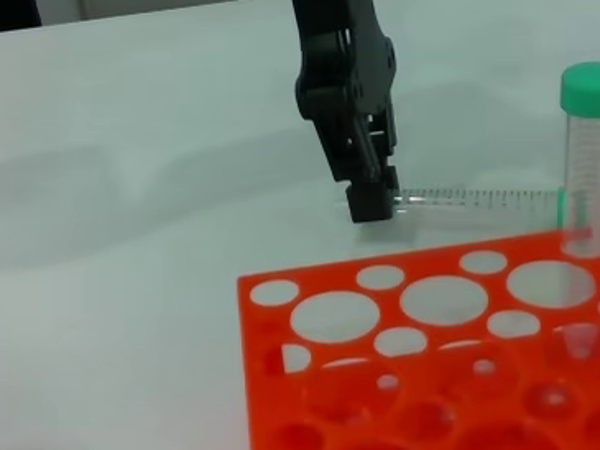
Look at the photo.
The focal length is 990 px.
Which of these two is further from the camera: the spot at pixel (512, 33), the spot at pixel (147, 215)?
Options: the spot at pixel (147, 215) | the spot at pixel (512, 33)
the spot at pixel (512, 33)
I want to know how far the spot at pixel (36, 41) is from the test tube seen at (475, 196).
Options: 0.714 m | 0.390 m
0.390 m
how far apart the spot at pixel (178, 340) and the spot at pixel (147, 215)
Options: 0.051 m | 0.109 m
0.109 m
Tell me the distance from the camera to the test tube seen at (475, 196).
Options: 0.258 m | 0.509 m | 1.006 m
0.509 m
